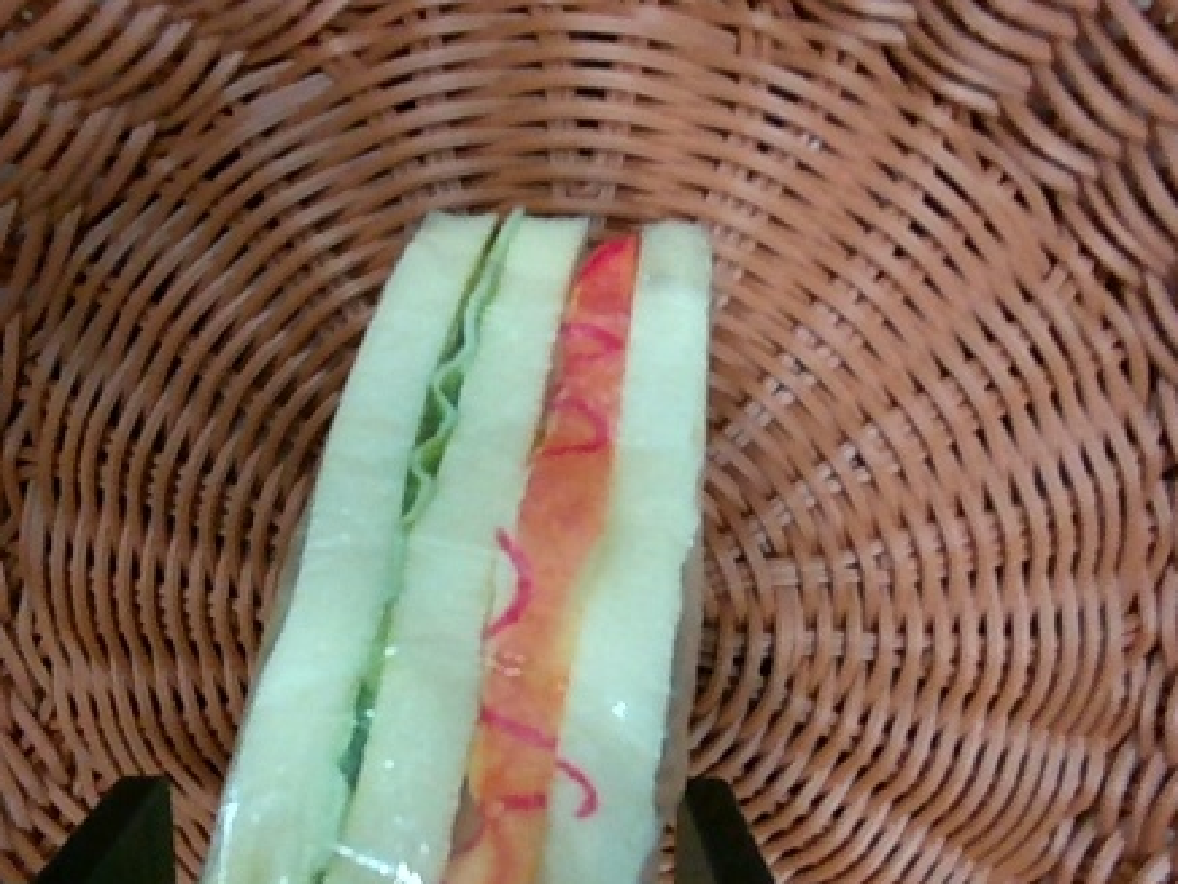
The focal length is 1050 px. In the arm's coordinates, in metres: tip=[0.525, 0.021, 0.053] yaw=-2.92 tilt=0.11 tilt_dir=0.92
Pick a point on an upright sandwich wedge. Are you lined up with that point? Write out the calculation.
Upright sandwich wedge: pixel (475, 704)
Spot straight below the gripper: (462, 696)
Offset right in the picture ≈ 0.011 m
Offset up in the picture ≈ 0.034 m
Picture right, in the arm's axes = (cos(yaw), sin(yaw)) = (cos(-2.92), sin(-2.92)) = (-0.976, -0.220)
Picture up, in the arm's axes = (-sin(yaw), cos(yaw)) = (0.220, -0.976)
Move = offset right × picture right + offset up × picture up = 0.011 × (-0.976, -0.220) + 0.034 × (0.220, -0.976) = (-0.003, -0.036) m
New position = tip + move = (0.525, 0.021) + (-0.003, -0.036) = (0.522, -0.015) m
Length of the move = √((-0.003)² + (-0.036)²) = 0.036 m
Lined up (within 0.02 m)? 0.036 ≥ 0.02, so no
